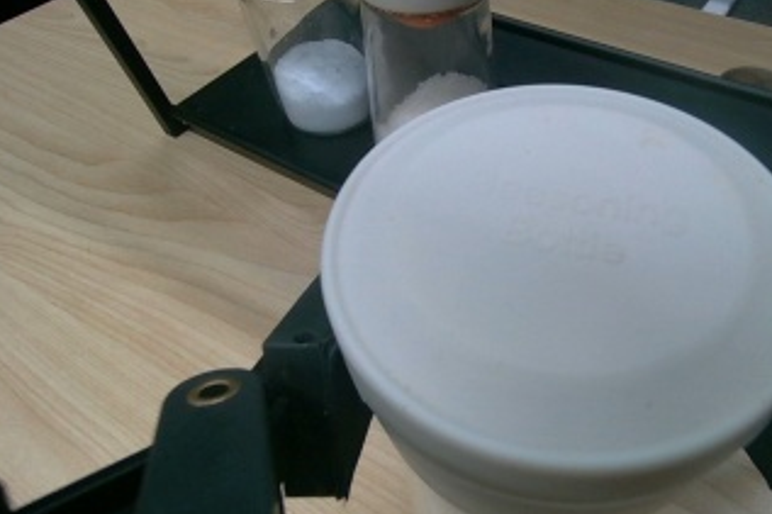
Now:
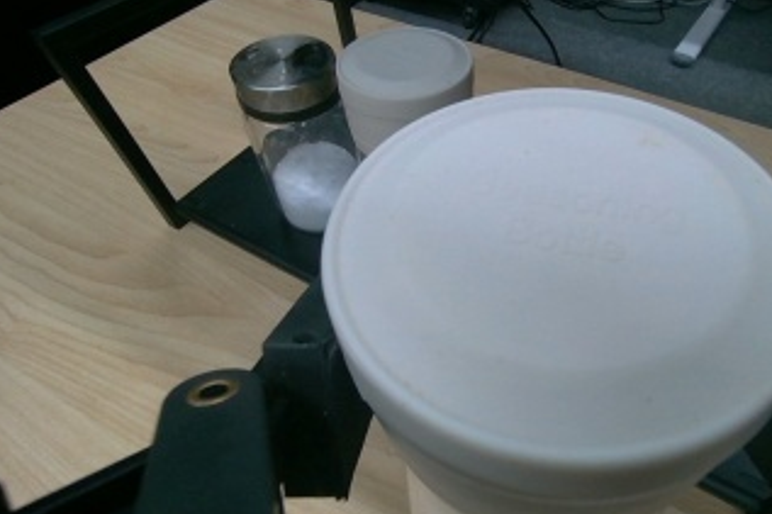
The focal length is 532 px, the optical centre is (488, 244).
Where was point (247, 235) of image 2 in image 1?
[247, 139]
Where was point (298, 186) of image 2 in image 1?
[301, 81]
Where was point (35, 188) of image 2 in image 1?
[26, 99]
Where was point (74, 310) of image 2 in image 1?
[63, 214]
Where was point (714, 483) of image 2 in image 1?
hidden
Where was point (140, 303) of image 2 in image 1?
[132, 207]
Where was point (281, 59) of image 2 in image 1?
out of view
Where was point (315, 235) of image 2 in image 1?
[319, 140]
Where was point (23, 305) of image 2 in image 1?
[9, 209]
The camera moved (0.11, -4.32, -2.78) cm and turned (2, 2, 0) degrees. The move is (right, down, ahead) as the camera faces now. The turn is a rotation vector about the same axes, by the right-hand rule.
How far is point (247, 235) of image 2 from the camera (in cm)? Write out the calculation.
Same point in image 1: (247, 139)
Lens distortion: small
With the camera's turn undone = (247, 139) rotated by (-2, -2, 0) degrees = (226, 157)
Disparity in y = 157 - 235 = -78 px
Pixels from centre = 157 - 244 = -87 px
Depth = (focal length · move down - pixels from centre · move ahead) / disparity = (532 · (-4.32) - (-87) · (-2.78)) / (-78) = (-2298.24 - 241.86) / (-78) = -2540.1 / (-78) = 32.6 cm
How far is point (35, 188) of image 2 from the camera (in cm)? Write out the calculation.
Same point in image 1: (26, 99)
Lens distortion: small
With the camera's turn undone = (26, 99) rotated by (-2, -2, 0) degrees = (-3, 115)
Disparity in y = 115 - 188 = -73 px
Pixels from centre = 115 - 244 = -129 px
Depth = (focal length · move down - pixels from centre · move ahead) / disparity = (532 · (-4.32) - (-129) · (-2.78)) / (-73) = (-2298.24 - 358.62) / (-73) = -2656.86 / (-73) = 36.4 cm
